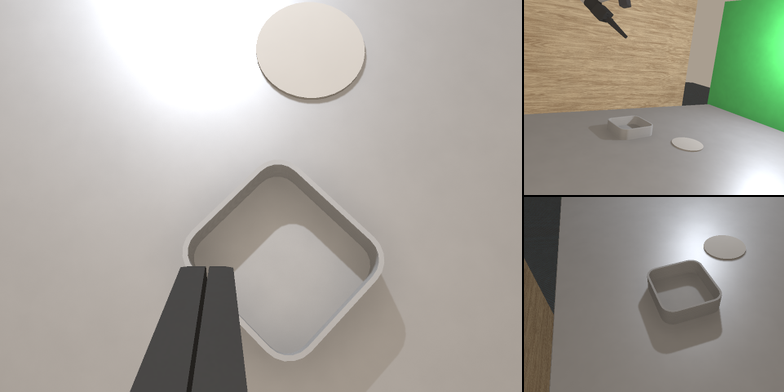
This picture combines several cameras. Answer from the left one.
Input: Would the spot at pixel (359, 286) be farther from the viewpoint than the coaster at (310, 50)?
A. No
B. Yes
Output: A
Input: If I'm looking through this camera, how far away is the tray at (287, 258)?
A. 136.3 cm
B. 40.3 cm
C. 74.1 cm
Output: B
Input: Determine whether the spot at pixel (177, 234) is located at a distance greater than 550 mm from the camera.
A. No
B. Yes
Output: A
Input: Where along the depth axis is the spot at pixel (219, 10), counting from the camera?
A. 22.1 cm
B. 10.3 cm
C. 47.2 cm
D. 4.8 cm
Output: C
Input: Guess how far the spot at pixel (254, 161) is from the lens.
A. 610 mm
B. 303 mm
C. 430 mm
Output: C
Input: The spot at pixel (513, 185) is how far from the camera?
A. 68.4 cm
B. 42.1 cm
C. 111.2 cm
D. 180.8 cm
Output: B
